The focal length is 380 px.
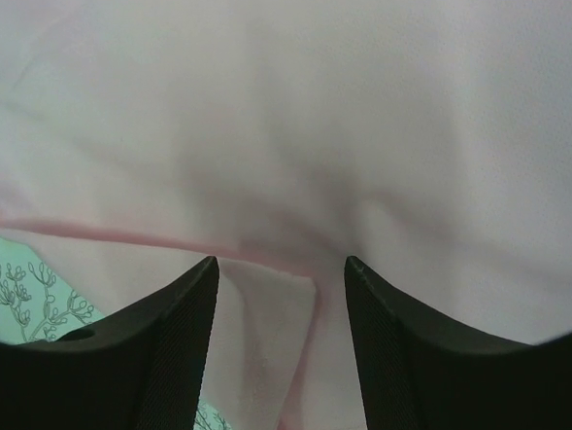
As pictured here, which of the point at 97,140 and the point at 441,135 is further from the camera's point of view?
the point at 97,140

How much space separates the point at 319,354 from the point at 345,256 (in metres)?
0.048

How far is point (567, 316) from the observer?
0.136m

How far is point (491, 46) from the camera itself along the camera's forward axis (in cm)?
12.0

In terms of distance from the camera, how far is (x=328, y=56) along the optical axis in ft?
0.440

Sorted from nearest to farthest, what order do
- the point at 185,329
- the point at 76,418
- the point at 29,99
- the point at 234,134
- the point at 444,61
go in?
1. the point at 76,418
2. the point at 185,329
3. the point at 444,61
4. the point at 234,134
5. the point at 29,99

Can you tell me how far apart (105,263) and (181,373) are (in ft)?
0.356

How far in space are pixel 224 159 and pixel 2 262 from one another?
0.487 feet

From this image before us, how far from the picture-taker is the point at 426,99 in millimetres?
130

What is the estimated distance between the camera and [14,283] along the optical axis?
208mm

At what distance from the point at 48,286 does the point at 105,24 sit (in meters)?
0.136

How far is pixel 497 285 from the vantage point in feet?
0.457

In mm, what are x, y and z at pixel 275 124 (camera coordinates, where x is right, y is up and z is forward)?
(-4, 35, 146)

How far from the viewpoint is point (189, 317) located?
0.352ft

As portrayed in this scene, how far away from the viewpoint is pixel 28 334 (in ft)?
0.707

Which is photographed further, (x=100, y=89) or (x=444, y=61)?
(x=100, y=89)

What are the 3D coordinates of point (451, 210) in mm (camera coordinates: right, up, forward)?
(59, 2, 137)

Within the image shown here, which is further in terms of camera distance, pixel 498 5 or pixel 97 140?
pixel 97 140

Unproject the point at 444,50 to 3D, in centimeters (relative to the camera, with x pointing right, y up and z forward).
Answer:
(5.2, 5.4, 12.4)

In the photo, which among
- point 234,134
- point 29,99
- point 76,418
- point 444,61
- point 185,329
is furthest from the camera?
point 29,99

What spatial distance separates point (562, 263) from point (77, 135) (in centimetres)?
20.2

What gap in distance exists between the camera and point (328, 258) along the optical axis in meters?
0.154

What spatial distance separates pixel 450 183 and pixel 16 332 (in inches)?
9.56
